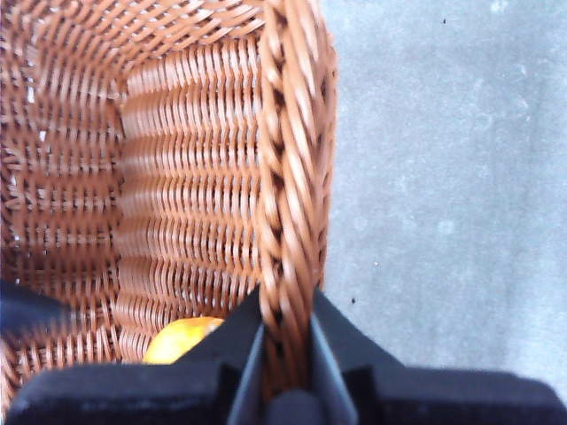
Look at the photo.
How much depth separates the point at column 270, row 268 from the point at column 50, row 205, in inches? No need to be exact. about 5 in
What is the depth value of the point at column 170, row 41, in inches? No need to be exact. about 8 in
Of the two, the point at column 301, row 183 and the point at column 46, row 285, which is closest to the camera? the point at column 301, row 183
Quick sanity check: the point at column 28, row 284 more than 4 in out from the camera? yes
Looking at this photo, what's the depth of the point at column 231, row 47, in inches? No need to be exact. about 7 in
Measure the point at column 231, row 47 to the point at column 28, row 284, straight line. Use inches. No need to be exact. about 6 in
